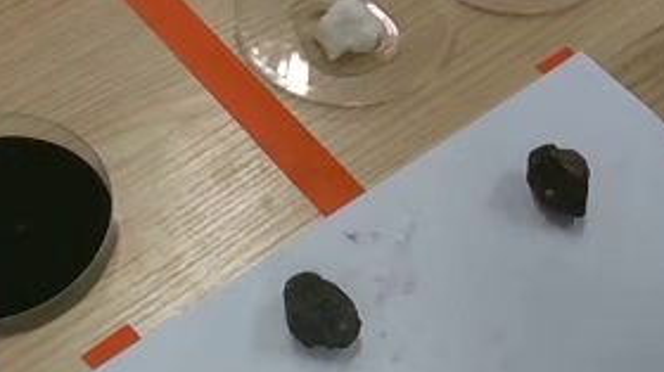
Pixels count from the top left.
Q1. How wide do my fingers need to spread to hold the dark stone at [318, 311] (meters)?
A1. ~0.024 meters.

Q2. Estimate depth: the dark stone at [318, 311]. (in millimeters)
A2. ~315 millimeters.

